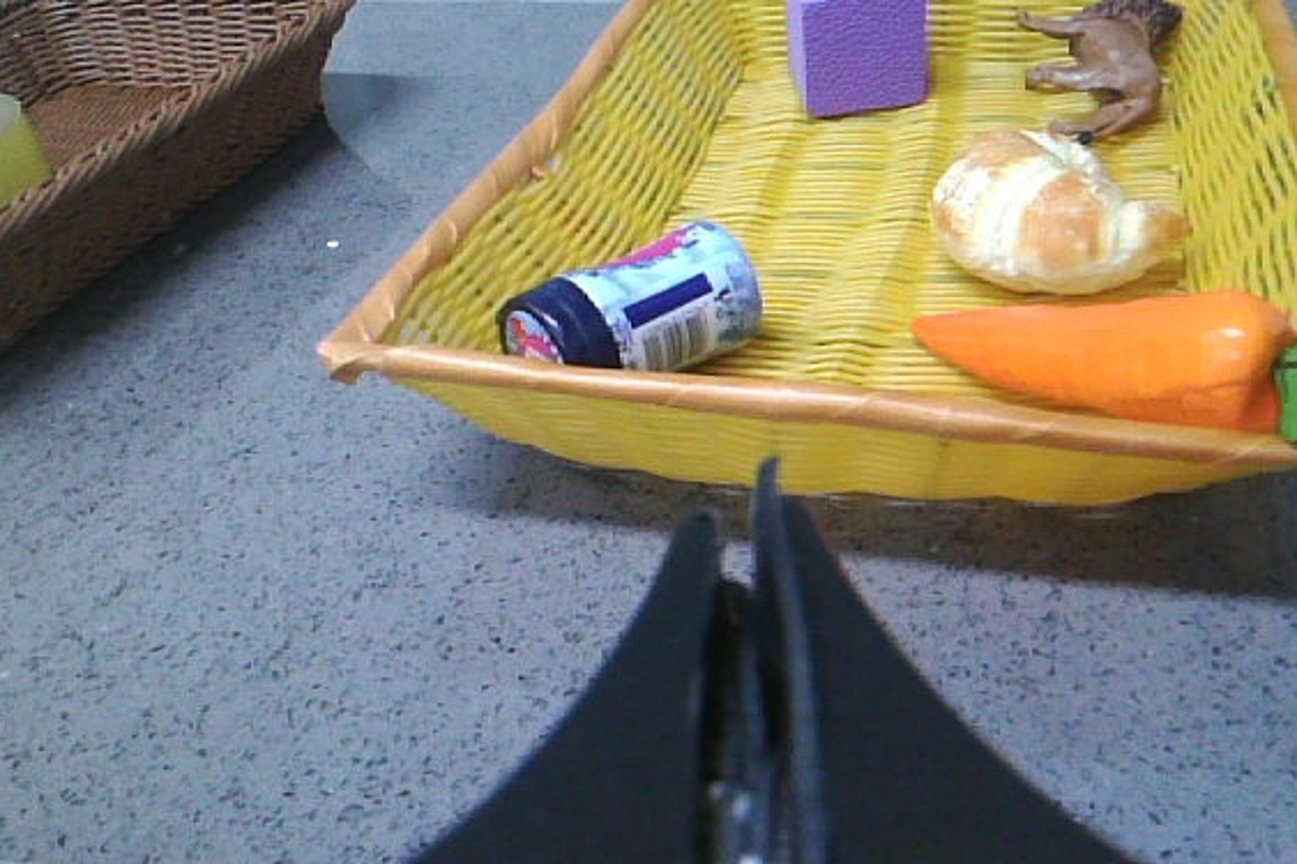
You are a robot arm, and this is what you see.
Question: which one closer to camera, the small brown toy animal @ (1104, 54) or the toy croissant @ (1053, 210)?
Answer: the toy croissant

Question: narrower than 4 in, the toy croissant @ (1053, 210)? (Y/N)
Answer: Y

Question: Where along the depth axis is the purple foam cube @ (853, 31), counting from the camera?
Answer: roughly 53.8 cm

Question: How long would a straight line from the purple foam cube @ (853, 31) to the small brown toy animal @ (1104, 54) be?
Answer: roughly 11.6 cm

